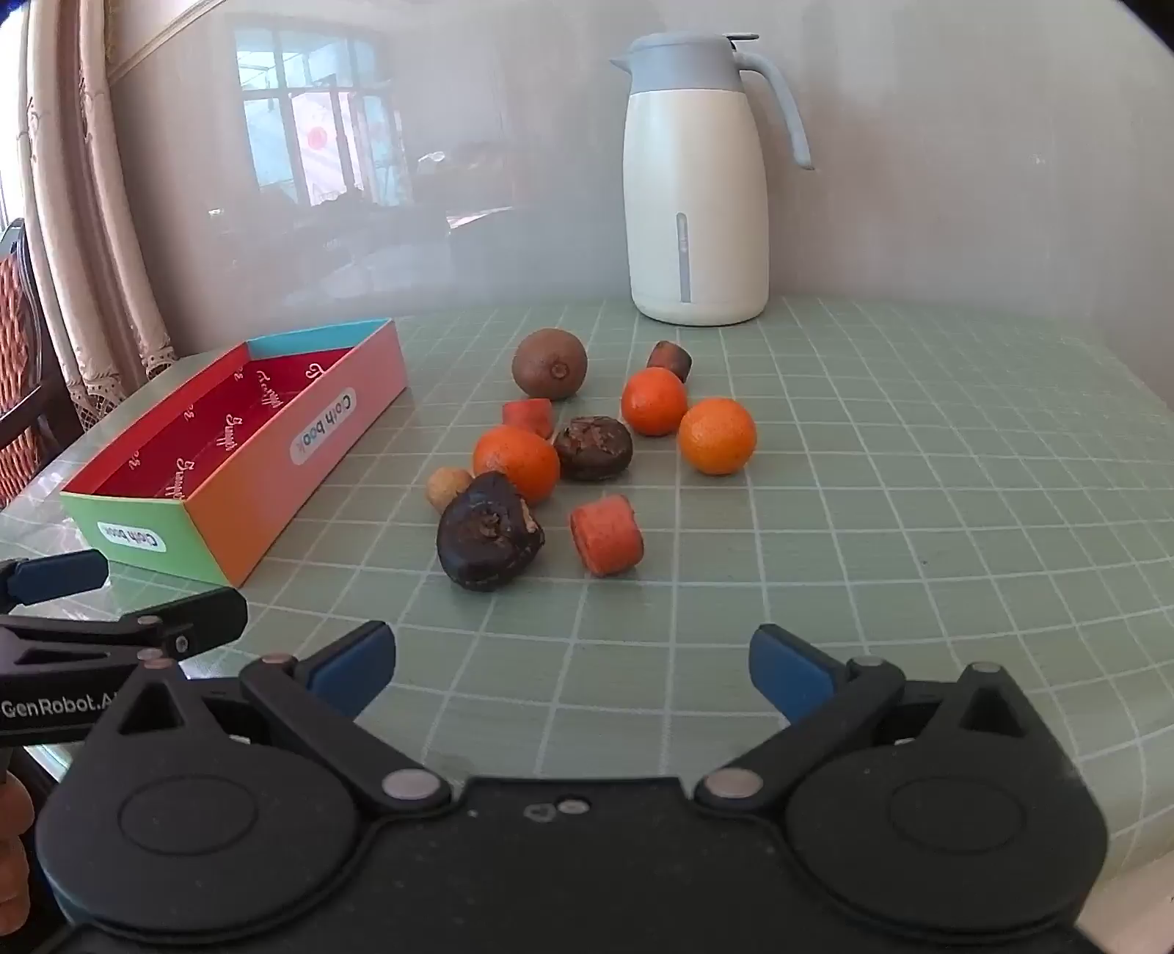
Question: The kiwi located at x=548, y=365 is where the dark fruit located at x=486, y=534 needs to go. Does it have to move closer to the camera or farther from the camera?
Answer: Farther.

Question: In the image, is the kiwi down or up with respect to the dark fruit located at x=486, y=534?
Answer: Up.

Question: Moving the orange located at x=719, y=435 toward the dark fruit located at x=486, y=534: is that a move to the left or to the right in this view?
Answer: Left.

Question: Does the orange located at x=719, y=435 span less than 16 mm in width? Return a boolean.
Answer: False

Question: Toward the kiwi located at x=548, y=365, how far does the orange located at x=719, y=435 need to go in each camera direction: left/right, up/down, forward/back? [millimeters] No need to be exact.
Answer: Left by 85 mm, up by 52 mm, forward by 79 mm.

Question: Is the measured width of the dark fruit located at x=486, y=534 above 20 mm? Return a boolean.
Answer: True

